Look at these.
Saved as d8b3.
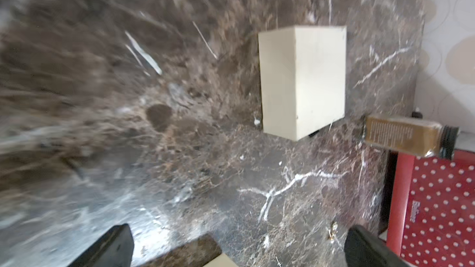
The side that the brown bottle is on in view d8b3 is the right.
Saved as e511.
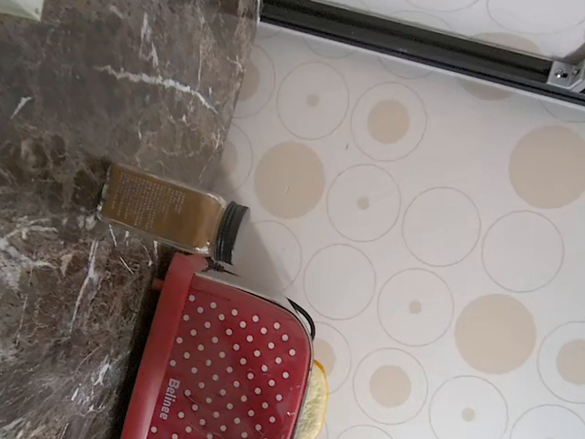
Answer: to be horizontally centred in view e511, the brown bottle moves right.
